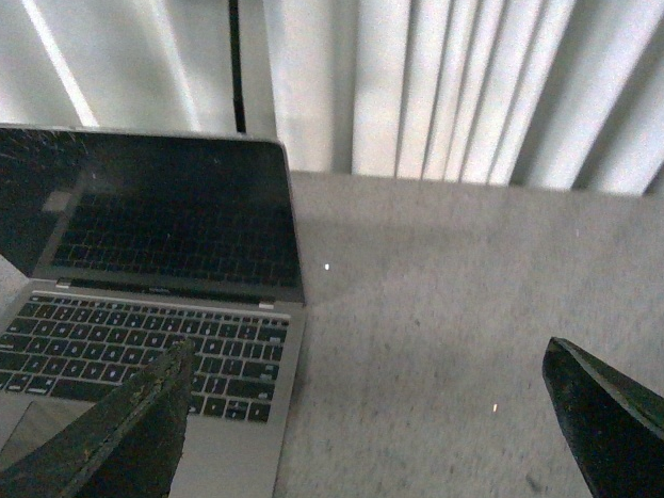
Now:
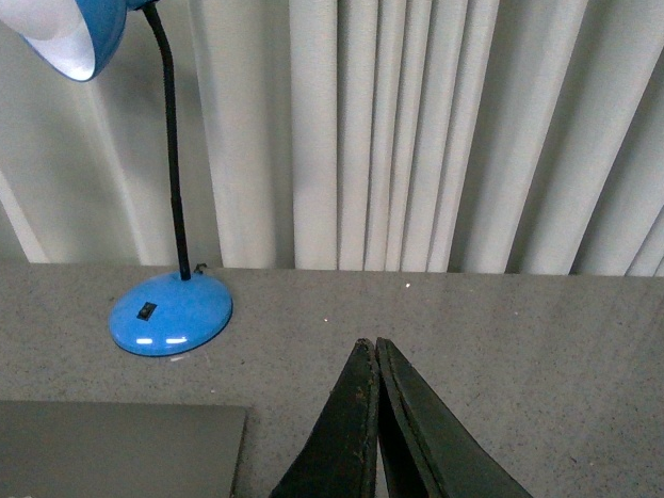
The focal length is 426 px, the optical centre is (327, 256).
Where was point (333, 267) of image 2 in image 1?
[390, 174]
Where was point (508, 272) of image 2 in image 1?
[575, 189]
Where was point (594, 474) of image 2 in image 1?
hidden
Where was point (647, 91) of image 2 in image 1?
out of view
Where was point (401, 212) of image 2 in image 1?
[468, 120]
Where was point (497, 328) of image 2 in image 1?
[554, 247]
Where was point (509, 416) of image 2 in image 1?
[557, 332]
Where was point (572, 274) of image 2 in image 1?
[646, 195]
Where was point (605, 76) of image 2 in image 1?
out of view
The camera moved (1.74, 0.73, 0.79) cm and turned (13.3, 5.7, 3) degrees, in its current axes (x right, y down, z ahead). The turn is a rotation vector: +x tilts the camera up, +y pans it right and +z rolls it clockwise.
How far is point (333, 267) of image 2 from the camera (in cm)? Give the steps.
Same point in image 1: (390, 174)
Lens distortion: small
Corrected for the turn = (390, 174) rotated by (-13.3, -5.7, -3) degrees = (345, 272)
Shift in x = 345 - 333 = 12 px
Pixels from centre = 345 - 327 = 18 px
Depth = (focal length · move right - pixels from centre · move ahead) / shift = (426 · 1.74 - 18 · 0.79) / 12 = (741.24 - 14.22) / 12 = 727.02 / 12 = 60.6 cm
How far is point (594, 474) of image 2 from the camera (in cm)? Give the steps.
Same point in image 1: hidden, so can't triangulate
Depth ≈ 34.5 cm
